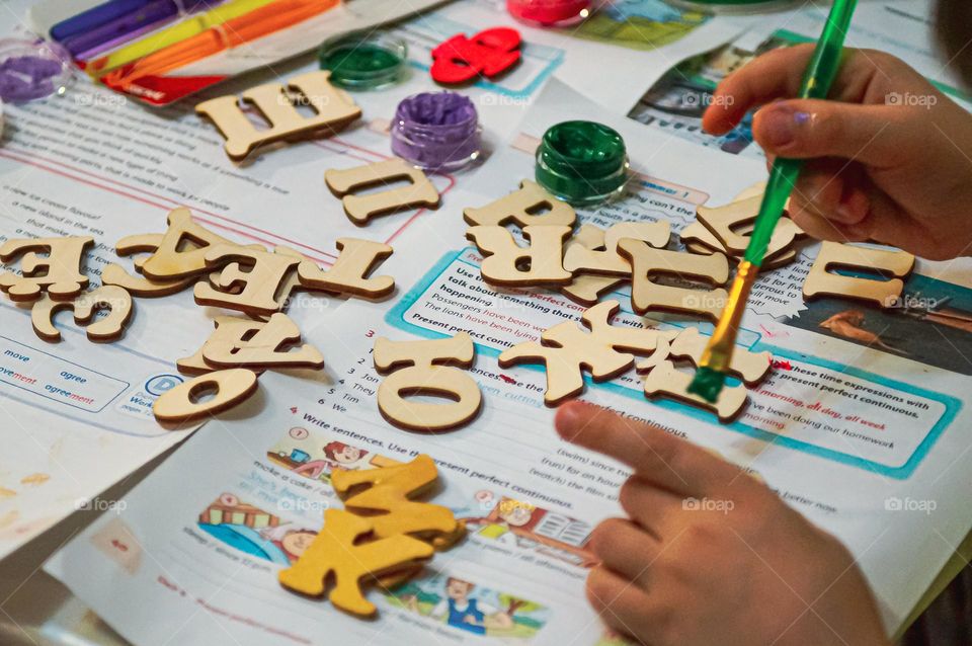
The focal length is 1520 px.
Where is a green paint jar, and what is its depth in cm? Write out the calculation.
Pixel: (582, 162)
Edges: (537, 155), (627, 170)
Apparent size = √((627 − 537)² + (170 − 155)²) = 91 px
Physical size ≈ 2.8 cm
Distance = focal length × physical size / apparent size = 1520 × 2.8 / 91 = 46.8 cm
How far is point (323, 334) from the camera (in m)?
0.423
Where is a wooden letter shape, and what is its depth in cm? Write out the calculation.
Pixel: (280, 112)
Edges: (214, 125), (351, 100)
Apparent size = √((351 − 214)² + (125 − 100)²) = 139 px
Physical size ≈ 4.7 cm
Distance = focal length × physical size / apparent size = 1520 × 4.7 / 139 = 51.4 cm
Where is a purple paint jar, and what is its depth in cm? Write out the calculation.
Pixel: (436, 131)
Edges: (392, 125), (481, 138)
Apparent size = √((481 − 392)² + (138 − 125)²) = 90 px
Physical size ≈ 2.9 cm
Distance = focal length × physical size / apparent size = 1520 × 2.9 / 90 = 49.0 cm
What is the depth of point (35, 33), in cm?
54.5
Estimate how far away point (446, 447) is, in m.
0.393
